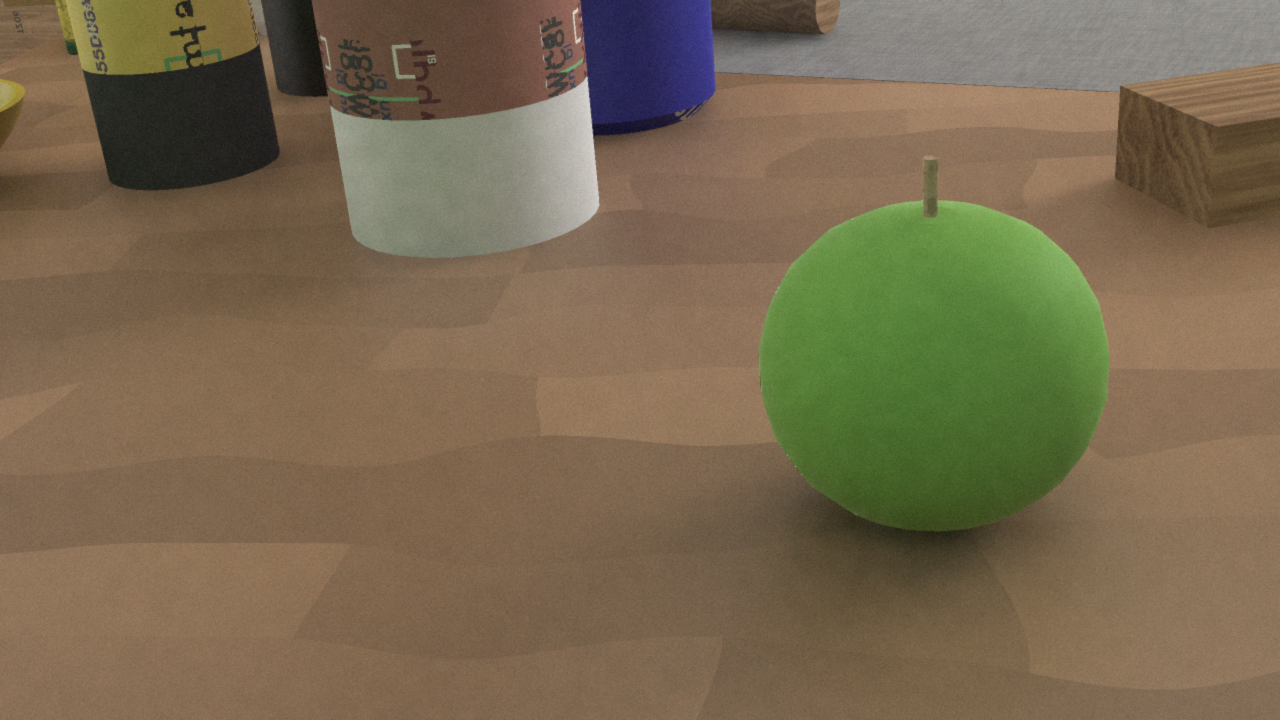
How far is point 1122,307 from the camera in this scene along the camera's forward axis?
344 mm

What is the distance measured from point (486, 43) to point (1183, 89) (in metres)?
0.194

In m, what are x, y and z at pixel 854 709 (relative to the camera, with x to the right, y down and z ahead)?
(0.032, 0.052, 0.219)

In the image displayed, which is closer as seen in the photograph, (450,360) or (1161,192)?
(450,360)

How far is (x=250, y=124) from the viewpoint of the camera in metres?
0.503

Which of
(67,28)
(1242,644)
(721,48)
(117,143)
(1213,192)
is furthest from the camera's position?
(67,28)

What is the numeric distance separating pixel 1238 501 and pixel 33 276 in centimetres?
33.3

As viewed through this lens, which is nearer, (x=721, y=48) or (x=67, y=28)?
(x=721, y=48)

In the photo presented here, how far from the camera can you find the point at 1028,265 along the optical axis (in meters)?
0.238

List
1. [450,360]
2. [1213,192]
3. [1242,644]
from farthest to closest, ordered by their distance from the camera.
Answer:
[1213,192] → [450,360] → [1242,644]

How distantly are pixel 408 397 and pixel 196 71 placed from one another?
0.683ft

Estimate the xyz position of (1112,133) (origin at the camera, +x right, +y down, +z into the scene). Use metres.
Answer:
(0.152, -0.073, 0.469)

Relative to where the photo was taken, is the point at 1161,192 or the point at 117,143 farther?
the point at 117,143

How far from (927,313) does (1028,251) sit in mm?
23

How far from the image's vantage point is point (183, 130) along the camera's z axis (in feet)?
1.603

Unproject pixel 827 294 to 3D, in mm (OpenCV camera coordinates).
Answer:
(31, -11, 242)

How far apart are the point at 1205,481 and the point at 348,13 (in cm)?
24.8

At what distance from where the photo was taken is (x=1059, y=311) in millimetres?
236

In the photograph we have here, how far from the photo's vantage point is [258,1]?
720 mm

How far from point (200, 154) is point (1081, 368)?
34.5cm

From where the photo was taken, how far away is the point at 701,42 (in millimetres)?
514

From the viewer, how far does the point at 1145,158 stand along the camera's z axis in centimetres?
41.1

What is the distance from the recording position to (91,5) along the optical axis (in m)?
0.473
